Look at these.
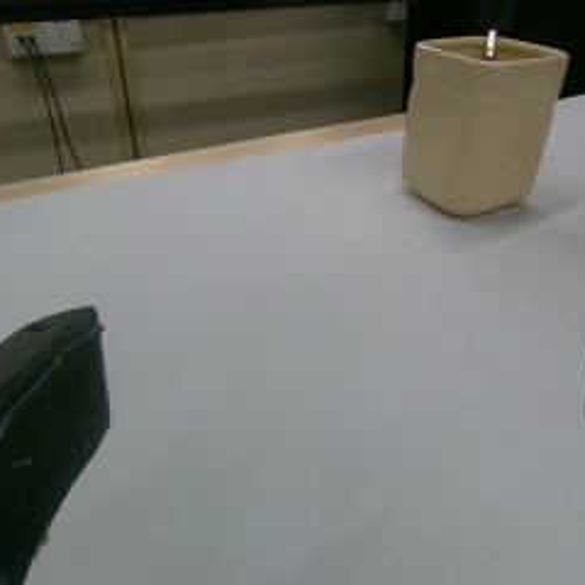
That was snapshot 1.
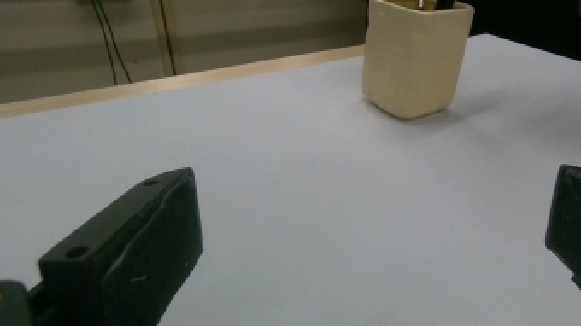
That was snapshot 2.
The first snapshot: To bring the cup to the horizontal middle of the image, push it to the left.
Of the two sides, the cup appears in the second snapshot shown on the right.
